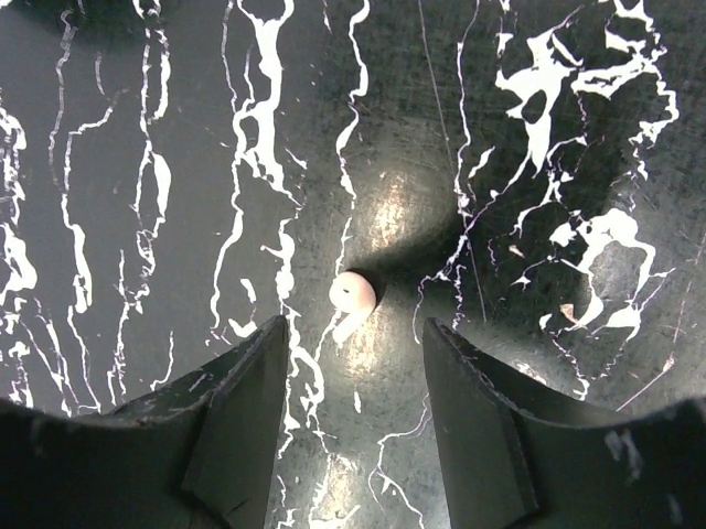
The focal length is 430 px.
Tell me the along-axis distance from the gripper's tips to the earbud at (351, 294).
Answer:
About 1.7 cm
